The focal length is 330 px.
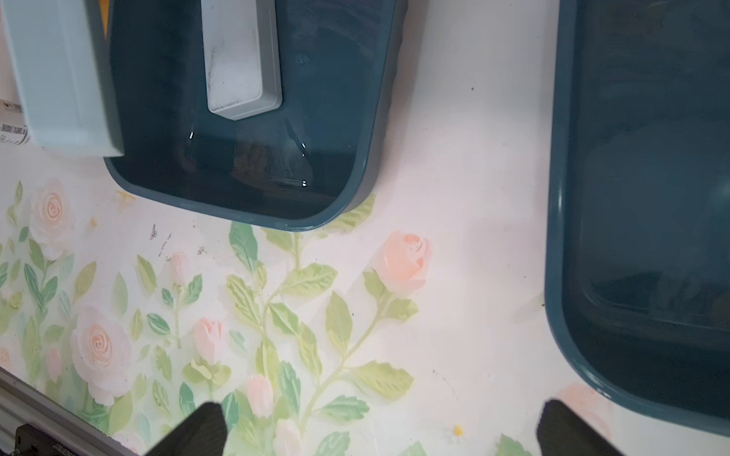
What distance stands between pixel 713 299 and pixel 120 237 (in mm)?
534

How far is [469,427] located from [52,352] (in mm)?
528

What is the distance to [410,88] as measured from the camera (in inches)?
10.08

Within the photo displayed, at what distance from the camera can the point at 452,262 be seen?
9.81 inches

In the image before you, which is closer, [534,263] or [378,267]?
[534,263]

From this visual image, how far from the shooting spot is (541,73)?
0.728 feet

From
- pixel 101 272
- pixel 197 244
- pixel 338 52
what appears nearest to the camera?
pixel 338 52

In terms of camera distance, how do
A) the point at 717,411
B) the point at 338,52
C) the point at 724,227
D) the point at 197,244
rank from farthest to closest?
the point at 197,244, the point at 338,52, the point at 724,227, the point at 717,411

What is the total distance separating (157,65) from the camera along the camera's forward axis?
33.3 centimetres

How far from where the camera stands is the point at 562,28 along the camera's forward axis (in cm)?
15.6

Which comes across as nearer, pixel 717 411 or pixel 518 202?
pixel 717 411

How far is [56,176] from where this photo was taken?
0.437 m

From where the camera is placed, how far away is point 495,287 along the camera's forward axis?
23.8cm

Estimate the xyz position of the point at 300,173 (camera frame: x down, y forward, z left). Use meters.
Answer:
(-0.045, 0.294, 0.057)

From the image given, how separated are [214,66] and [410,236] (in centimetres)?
21.9

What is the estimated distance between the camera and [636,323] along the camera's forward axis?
0.203 metres

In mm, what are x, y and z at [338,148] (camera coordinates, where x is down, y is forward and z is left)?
(-63, 278, 22)

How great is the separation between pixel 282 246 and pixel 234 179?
76 millimetres

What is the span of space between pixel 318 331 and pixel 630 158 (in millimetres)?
265

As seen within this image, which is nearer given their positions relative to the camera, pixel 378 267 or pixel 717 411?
pixel 717 411

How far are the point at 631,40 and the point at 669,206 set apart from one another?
10.1 centimetres

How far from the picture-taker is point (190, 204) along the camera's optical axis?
24.8cm

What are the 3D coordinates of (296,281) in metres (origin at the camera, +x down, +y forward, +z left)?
(0.045, 0.303, 0.061)
